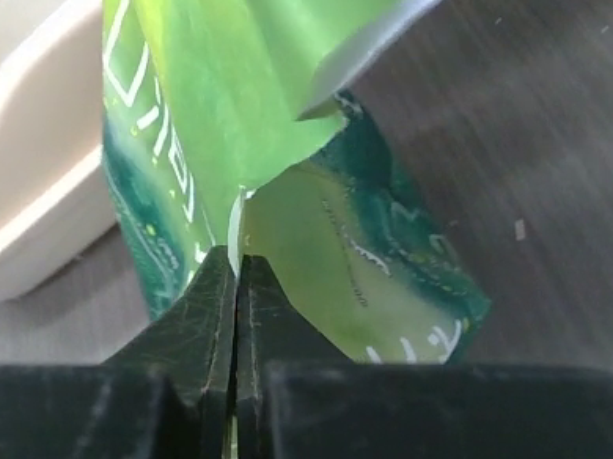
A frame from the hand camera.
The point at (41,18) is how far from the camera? The range from the camera to the point at (41,18) is 52.3 cm.
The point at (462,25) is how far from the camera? The range from the camera to the point at (462,25) is 36.9 cm.
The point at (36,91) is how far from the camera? The range from the camera to the point at (36,91) is 30.5 cm.
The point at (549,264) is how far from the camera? The range from the camera to the point at (549,264) is 31.0 cm.
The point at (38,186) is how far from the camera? The range from the camera to the point at (38,186) is 34.3 cm.
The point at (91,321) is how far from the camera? The range from the camera to the point at (91,321) is 41.0 cm.
